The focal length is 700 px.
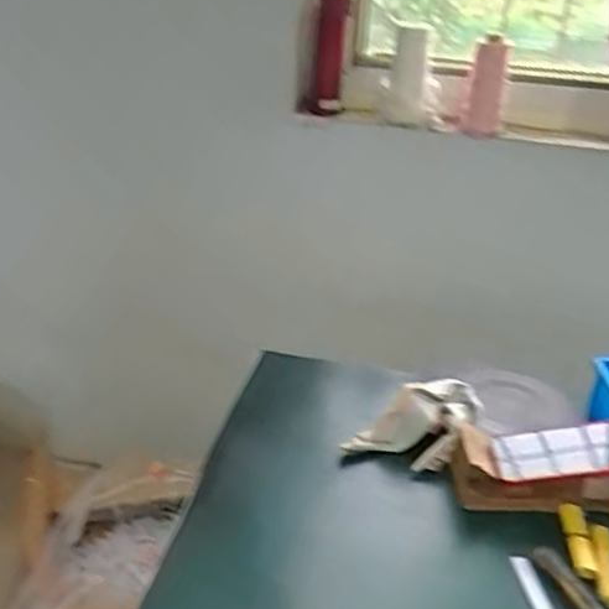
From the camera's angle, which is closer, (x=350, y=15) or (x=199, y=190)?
(x=350, y=15)

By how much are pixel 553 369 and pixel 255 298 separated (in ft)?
2.71

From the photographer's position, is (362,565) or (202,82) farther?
(202,82)

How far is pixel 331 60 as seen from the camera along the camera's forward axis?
1223 mm

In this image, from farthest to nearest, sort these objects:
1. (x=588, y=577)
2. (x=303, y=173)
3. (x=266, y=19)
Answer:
1. (x=303, y=173)
2. (x=266, y=19)
3. (x=588, y=577)

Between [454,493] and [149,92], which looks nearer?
[454,493]

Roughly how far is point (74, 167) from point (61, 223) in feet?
0.57

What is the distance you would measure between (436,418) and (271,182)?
102.8 cm

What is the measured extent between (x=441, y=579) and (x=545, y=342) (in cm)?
97.5

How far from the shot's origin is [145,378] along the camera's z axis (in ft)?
6.96

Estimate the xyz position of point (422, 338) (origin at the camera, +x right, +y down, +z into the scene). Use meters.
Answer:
(0.297, 0.085, 1.766)

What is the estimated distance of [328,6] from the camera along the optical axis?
3.838 ft

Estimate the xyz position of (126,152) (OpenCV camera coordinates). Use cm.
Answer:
(-50.7, -43.3, 200.0)

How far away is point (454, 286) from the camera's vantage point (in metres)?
1.62

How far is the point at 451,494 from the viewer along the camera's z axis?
2.715ft

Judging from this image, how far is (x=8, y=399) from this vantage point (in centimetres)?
173.3

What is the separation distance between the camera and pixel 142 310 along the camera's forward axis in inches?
83.53

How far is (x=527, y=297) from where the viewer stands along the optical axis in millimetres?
1517

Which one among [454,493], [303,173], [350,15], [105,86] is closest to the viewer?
[454,493]

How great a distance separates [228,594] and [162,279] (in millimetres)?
1472

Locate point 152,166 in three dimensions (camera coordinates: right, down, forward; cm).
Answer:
(-42.6, -38.8, 197.1)

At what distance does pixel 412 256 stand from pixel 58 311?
113.3 centimetres

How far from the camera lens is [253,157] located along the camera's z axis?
68.59 inches
